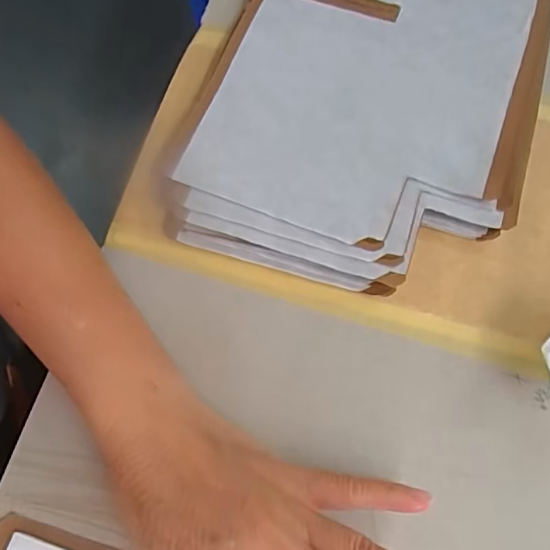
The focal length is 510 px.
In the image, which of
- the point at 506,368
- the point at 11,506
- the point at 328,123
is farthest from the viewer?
the point at 328,123

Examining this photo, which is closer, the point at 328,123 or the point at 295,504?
the point at 295,504

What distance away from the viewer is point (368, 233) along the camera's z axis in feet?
1.00

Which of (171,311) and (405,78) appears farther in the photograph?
(405,78)

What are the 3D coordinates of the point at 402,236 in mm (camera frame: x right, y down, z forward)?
(74, -23, 304)

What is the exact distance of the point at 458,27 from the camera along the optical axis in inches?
13.71

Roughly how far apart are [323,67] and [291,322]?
0.568 feet

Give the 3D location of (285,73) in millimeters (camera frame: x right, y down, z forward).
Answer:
(7, -133, 342)

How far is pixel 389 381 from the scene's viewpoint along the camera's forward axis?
11.49 inches

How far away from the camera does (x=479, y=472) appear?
275 mm

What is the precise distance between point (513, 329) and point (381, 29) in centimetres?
21.8

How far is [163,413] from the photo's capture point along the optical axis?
0.800 ft

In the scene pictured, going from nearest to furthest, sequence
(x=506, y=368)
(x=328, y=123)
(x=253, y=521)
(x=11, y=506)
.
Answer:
(x=253, y=521)
(x=11, y=506)
(x=506, y=368)
(x=328, y=123)

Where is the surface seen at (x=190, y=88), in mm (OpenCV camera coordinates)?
(-59, -130, 356)

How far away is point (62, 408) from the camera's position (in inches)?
11.03

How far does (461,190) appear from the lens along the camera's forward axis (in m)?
0.31

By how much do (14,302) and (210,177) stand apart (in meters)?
0.13

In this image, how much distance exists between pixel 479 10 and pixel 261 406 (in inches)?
11.78

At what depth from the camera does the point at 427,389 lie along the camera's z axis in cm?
29.2

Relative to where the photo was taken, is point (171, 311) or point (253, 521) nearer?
point (253, 521)

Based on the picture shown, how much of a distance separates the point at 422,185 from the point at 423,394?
12.4cm

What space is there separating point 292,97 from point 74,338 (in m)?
0.20

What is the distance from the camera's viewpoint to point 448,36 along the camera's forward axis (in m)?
0.35
